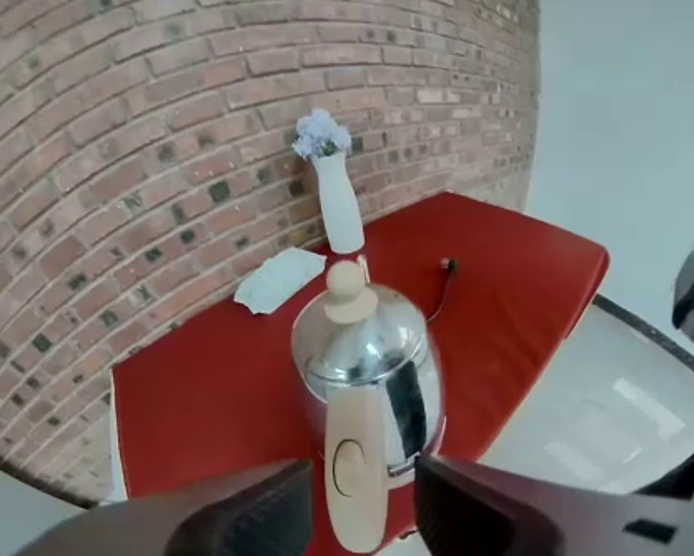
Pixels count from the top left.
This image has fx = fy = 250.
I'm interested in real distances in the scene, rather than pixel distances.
Kindly provide the distance between point (508, 436) and point (230, 423). No need to be exact.
Roughly 106 cm
depth of point (415, 388)
No need to be exact.
Roughly 16 cm
Could you estimate how far the cream handle located at (355, 471) is from the camera? No need to be exact.
Roughly 11 cm
Which has the larger distance to the camera, point (470, 441) or point (303, 170)?
Point (303, 170)
please estimate depth for point (243, 248)
No need to be exact.
Roughly 61 cm
Relative to point (355, 545), how far back does point (230, 423) sit? No need to be exact.
Roughly 23 cm
Depth to point (508, 436), please. No need to be exact.
Roughly 78 cm
Distance from the cream handle located at (355, 471) to point (355, 545)? No need to be exact.
Roughly 5 cm
